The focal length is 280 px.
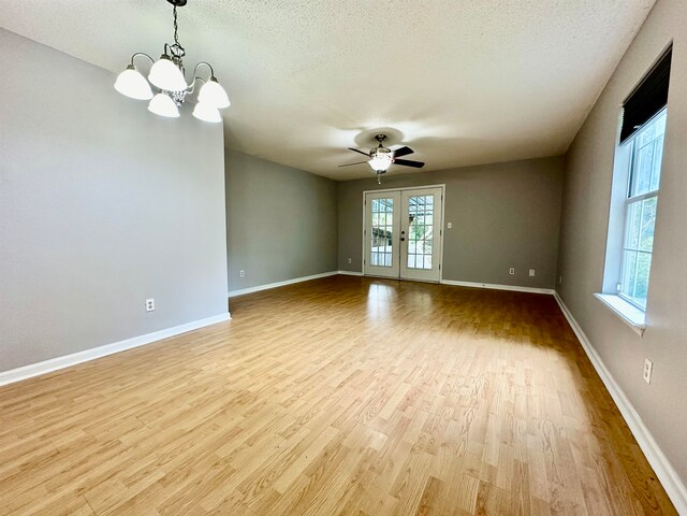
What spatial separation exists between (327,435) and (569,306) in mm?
3646

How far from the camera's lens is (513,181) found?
5203 millimetres

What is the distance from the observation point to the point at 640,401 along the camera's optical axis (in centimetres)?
154

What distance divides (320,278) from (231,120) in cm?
399

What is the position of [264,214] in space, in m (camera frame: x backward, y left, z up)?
(-5.33, 1.49, 0.82)

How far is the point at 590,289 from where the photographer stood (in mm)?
2631

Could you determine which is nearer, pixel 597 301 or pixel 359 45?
pixel 359 45

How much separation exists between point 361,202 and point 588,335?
515 cm

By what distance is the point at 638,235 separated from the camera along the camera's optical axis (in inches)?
77.7

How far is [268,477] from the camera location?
1.26m

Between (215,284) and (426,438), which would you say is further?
(215,284)

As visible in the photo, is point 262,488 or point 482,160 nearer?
point 262,488

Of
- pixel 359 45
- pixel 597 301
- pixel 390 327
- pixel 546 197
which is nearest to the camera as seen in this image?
pixel 359 45

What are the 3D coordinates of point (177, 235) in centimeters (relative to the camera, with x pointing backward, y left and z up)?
(-297, 175, 23)

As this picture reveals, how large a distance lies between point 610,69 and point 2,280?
481 cm

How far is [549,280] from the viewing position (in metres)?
5.04

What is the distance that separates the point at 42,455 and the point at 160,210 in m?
2.06

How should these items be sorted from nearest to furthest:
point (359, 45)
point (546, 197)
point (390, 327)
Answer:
point (359, 45)
point (390, 327)
point (546, 197)

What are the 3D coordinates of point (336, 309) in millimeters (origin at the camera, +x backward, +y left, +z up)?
(-4086, 101, -738)

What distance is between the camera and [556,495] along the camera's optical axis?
1.18m

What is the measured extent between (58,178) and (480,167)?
6.02m

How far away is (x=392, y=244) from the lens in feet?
21.7

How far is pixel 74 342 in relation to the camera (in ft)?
7.61
